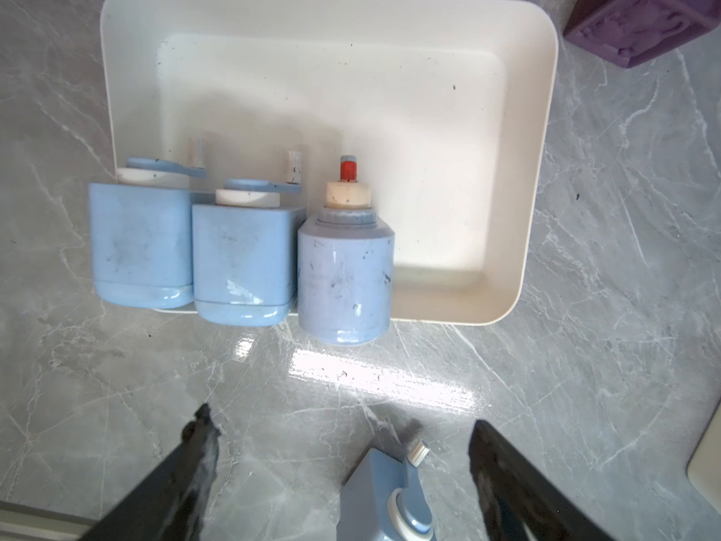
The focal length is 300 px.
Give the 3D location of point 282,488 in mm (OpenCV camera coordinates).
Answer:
(-74, 192, 284)

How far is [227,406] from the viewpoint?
0.865 ft

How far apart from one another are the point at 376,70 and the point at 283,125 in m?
0.08

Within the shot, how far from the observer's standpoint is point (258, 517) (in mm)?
290

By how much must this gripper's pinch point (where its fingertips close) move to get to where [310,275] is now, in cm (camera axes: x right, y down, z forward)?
(-2.2, -4.7, 6.1)

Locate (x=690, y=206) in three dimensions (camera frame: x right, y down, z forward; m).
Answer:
(0.259, -0.047, 0.250)

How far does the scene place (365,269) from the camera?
154 millimetres

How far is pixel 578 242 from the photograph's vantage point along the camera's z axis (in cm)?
25.1

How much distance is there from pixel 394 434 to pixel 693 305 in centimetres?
27.2

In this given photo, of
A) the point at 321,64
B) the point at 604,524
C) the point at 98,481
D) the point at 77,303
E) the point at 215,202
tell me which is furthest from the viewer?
the point at 604,524

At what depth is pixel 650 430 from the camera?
292 mm

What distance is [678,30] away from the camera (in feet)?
0.60

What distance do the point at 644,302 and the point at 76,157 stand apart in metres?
0.46

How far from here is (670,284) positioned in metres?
0.26

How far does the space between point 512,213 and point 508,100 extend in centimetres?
7.7

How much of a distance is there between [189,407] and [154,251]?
168mm

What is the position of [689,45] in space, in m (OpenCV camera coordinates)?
(0.234, -0.150, 0.226)

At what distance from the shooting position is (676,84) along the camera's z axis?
0.23 meters

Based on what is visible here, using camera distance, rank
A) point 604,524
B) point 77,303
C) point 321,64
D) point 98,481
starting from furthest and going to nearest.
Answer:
point 604,524, point 98,481, point 77,303, point 321,64

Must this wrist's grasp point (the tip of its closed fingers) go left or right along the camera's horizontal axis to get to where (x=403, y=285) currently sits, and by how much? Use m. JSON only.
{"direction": "right", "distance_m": 0.038}

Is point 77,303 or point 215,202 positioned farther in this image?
point 77,303

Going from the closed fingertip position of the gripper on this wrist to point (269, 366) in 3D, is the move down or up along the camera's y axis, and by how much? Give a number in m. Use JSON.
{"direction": "down", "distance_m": 0.028}

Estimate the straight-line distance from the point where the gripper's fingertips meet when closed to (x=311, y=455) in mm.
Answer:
217

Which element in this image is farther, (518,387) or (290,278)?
(518,387)

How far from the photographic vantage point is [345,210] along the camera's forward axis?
6.22 inches

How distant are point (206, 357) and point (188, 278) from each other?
11.8 cm
